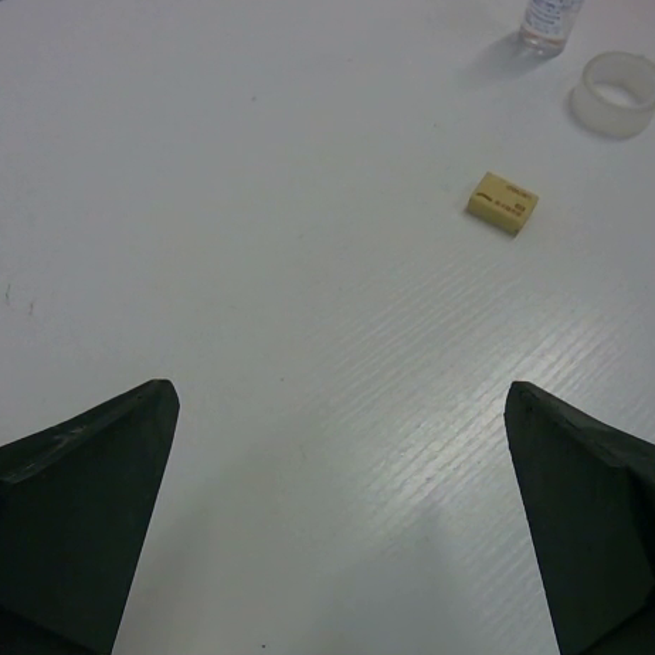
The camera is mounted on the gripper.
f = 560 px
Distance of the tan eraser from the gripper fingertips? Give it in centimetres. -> Around 18.7 cm
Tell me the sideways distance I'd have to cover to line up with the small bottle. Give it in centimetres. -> Right 12.2 cm
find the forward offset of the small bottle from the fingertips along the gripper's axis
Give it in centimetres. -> Around 27.6 cm
